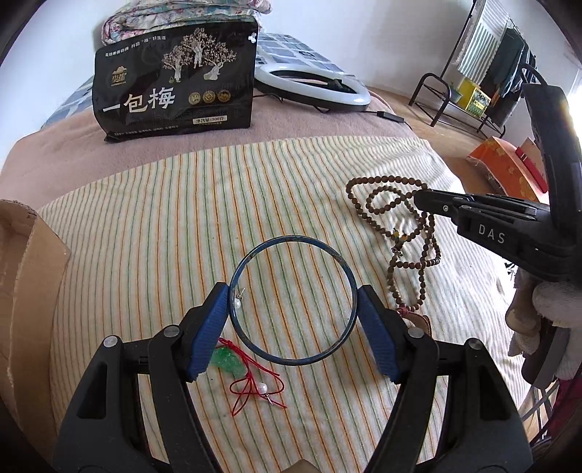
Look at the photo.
> Tell which is farther away: the surface at <164, 269> or the surface at <452, 302>.
a: the surface at <452, 302> b: the surface at <164, 269>
a
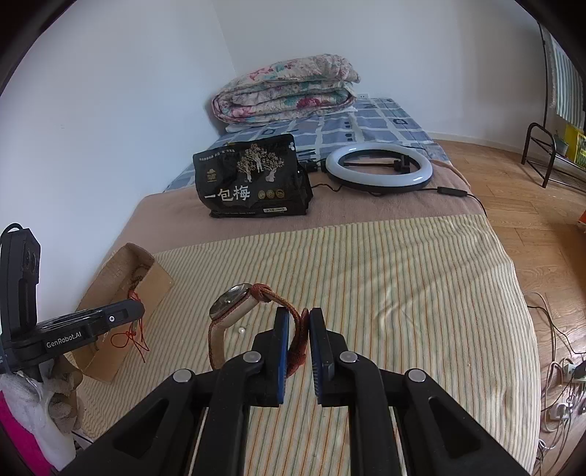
> Tell which is farther away: the surface at <353, 229> or the surface at <189, 143>.
a: the surface at <189, 143> b: the surface at <353, 229>
a
